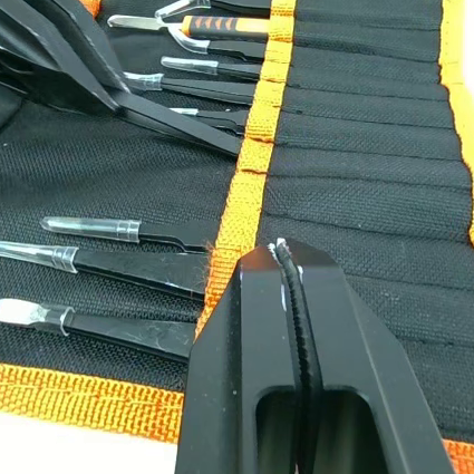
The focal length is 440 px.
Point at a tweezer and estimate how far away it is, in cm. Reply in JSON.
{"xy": [164, 339], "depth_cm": 10.3}
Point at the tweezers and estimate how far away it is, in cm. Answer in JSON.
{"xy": [16, 28], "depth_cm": 11.5}
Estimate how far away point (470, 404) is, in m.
0.089
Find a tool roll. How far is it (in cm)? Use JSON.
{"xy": [365, 164], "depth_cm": 13.6}
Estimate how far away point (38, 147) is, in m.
0.147
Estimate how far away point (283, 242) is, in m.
0.088
